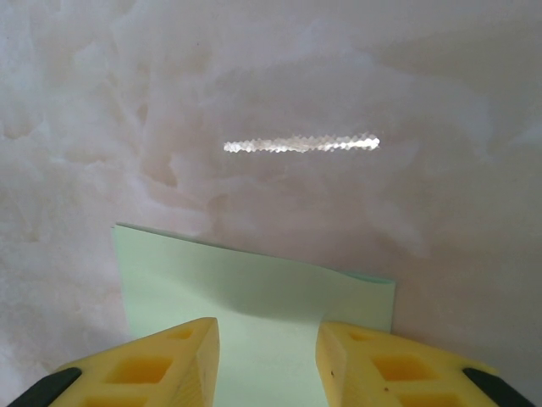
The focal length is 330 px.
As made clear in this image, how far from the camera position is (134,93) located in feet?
0.318

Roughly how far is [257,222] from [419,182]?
42 mm

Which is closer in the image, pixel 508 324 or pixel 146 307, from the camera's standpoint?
pixel 508 324

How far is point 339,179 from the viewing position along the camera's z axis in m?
0.077

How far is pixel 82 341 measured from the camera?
14.8cm

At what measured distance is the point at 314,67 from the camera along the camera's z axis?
0.073 meters

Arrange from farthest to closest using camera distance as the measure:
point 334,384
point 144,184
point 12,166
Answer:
point 12,166 → point 144,184 → point 334,384

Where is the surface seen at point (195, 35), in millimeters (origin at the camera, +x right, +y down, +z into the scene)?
(-19, -43, 84)

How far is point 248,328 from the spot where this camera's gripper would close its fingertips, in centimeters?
1.2

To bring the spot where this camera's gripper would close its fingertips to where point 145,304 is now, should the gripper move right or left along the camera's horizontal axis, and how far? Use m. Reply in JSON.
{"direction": "left", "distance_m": 0.047}

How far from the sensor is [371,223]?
7.7cm

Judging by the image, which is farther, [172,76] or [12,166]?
[12,166]

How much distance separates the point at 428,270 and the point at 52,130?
12.8cm

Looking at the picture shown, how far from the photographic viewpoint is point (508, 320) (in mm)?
70

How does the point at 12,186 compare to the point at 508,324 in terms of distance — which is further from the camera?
the point at 12,186

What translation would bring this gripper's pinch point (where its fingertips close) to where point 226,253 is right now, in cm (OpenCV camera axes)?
(-1.4, -2.2, 0.4)

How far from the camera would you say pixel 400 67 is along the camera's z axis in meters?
0.066

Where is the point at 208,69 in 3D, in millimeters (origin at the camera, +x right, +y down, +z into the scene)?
(-16, -35, 84)

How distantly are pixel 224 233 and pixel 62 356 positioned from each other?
0.417 feet

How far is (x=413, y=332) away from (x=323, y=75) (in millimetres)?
64

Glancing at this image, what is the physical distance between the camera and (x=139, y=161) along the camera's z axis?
10.3cm

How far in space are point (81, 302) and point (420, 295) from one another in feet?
0.433

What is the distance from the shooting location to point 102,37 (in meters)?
0.096

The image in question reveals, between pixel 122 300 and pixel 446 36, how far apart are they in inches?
5.11

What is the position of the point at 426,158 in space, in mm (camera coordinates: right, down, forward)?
(32, -10, 68)

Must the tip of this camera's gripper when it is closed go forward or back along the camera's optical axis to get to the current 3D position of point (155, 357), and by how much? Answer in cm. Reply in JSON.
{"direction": "back", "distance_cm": 2.4}

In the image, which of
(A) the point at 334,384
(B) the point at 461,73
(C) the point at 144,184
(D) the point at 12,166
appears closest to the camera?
(B) the point at 461,73
